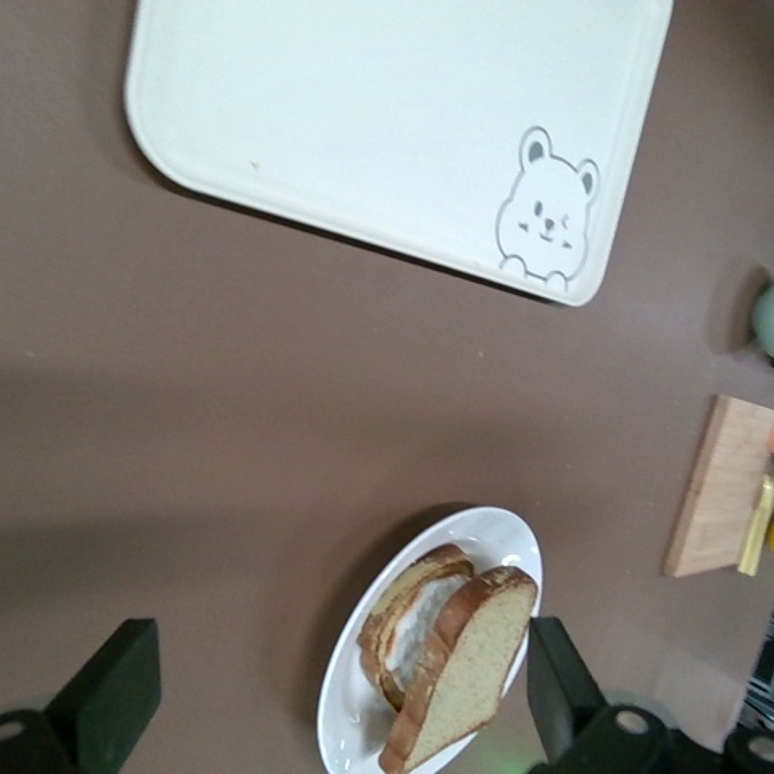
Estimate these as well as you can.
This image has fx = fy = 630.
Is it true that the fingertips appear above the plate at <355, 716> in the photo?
yes
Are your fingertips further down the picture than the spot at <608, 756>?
no
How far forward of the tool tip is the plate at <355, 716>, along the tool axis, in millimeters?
approx. 259 mm
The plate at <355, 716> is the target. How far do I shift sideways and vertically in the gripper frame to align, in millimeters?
10 mm to the left, 189 mm down
